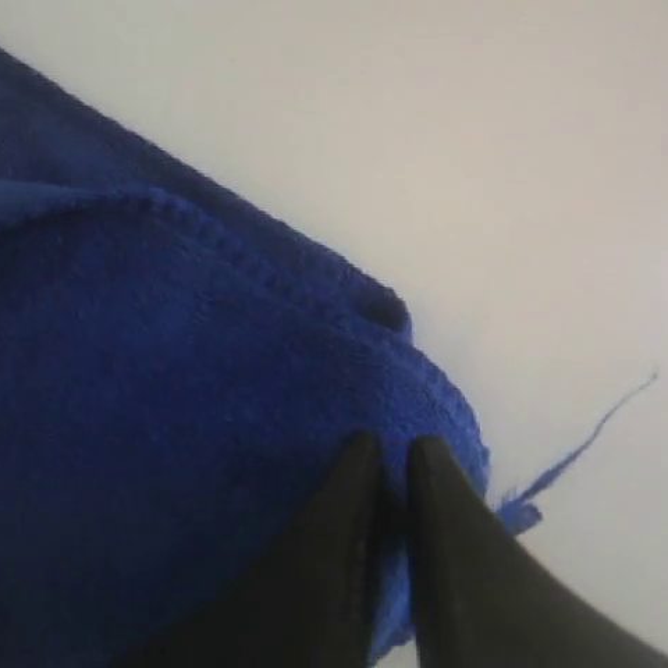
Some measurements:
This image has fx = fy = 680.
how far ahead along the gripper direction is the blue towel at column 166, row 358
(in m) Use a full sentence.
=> The remaining forward travel before the fingers are even with the blue towel at column 166, row 358 is 0.028 metres.
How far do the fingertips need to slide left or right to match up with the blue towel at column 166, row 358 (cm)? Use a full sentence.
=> The lateral offset of the blue towel at column 166, row 358 from the gripper fingertips is 4.6 centimetres to the left.
